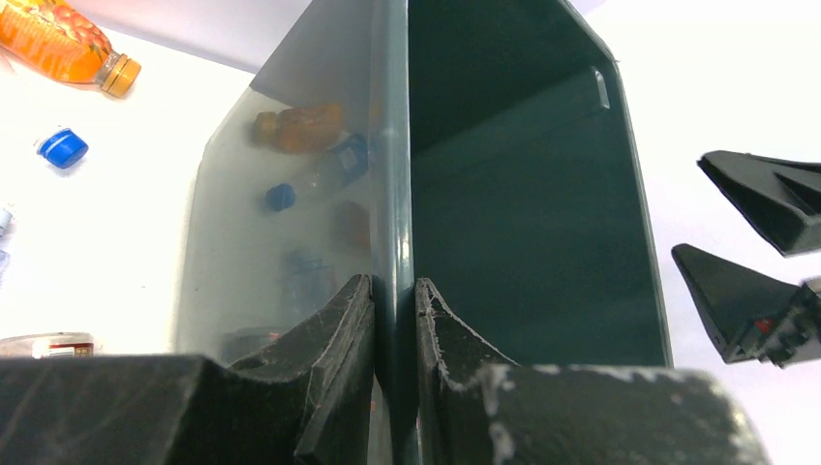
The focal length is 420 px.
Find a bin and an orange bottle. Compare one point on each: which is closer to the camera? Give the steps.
Bin: at (474, 84), depth ≈ 38.6 cm
Orange bottle: at (49, 34), depth ≈ 34.5 cm
Compare the depths: 34.5 < 38.6
Closer to the camera: orange bottle
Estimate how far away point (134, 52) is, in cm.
44.1
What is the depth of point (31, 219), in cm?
34.2
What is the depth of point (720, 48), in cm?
47.3
